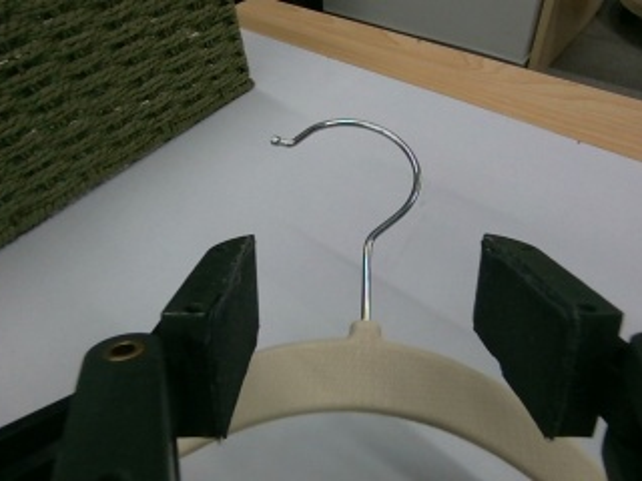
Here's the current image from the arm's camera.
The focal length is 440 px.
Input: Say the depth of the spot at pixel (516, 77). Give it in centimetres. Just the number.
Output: 34.3
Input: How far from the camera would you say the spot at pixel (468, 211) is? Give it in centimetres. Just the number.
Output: 23.3
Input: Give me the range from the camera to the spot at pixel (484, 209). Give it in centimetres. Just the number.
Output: 23.2
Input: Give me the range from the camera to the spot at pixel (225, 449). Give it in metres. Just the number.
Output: 0.170
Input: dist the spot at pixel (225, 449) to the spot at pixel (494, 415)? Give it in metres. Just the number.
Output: 0.115
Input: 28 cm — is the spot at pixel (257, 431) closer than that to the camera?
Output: yes
